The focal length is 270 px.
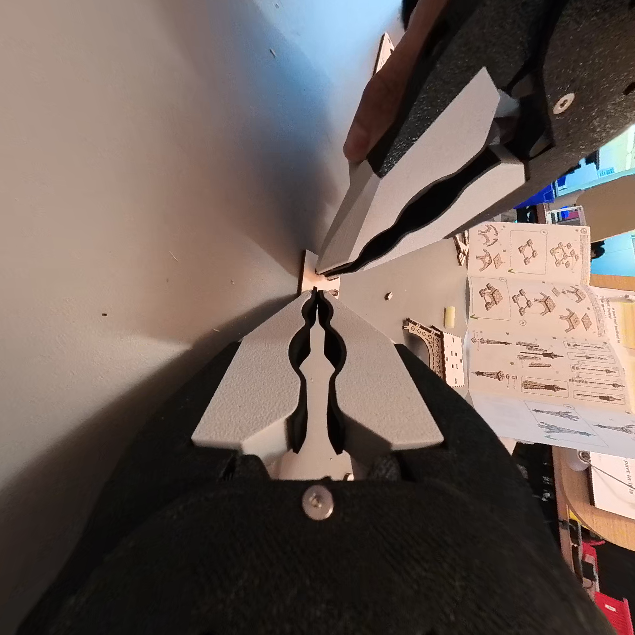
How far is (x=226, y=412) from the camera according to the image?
71mm

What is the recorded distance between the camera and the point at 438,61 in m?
0.075

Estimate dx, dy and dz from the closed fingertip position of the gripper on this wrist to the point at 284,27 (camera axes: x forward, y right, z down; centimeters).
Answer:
(1.1, -2.0, -16.4)

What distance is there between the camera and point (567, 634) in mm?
37

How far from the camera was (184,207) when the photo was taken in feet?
0.362

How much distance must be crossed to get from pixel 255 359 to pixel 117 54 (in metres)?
0.123

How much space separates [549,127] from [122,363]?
173 mm

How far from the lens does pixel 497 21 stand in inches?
2.77

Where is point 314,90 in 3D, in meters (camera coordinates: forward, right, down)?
(0.178, -0.002, -0.152)

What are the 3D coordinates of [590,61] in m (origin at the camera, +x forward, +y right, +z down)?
(0.079, 0.081, -0.076)

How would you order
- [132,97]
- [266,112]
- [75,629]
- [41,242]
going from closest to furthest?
[75,629], [41,242], [132,97], [266,112]

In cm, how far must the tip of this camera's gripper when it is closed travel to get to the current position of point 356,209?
5.1

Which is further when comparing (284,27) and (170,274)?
(284,27)

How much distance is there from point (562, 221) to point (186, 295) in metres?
2.216

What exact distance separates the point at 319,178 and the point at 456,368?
195 millimetres

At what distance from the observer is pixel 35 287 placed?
0.078 meters

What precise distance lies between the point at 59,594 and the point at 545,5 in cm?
16.3

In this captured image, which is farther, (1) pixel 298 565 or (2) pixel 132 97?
(2) pixel 132 97

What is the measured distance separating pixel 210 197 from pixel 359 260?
7.8cm

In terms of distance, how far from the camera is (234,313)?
0.122 metres

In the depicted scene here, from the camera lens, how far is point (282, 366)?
0.279 ft

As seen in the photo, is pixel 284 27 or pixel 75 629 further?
pixel 284 27

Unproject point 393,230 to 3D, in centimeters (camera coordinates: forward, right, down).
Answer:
(13.3, 3.8, -4.3)

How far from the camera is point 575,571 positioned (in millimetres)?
1065

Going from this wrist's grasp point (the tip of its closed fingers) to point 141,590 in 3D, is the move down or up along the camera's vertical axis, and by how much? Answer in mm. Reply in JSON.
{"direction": "down", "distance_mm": 55}

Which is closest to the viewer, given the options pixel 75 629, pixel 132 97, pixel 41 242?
pixel 75 629
